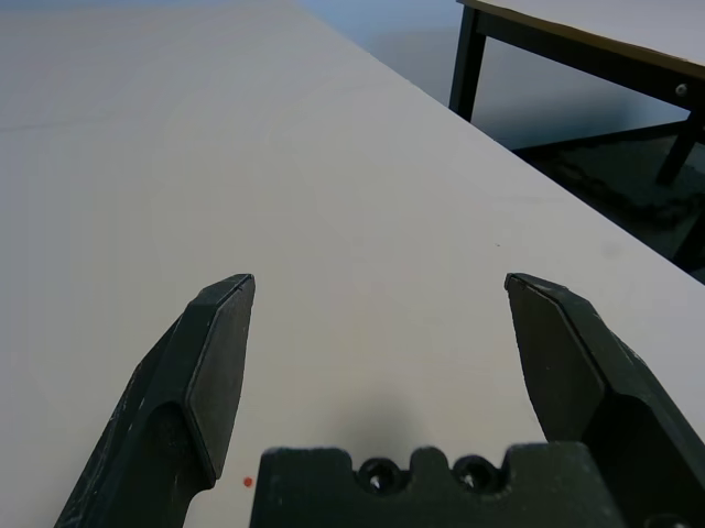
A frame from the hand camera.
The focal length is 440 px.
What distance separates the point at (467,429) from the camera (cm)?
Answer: 15.7 centimetres
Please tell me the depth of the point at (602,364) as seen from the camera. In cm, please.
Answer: 8.0 centimetres
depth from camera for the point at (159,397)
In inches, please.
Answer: 3.0 inches
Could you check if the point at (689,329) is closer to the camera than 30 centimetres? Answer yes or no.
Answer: Yes
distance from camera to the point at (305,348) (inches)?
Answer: 7.4 inches
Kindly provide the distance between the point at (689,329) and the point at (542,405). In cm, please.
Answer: 14.0 centimetres
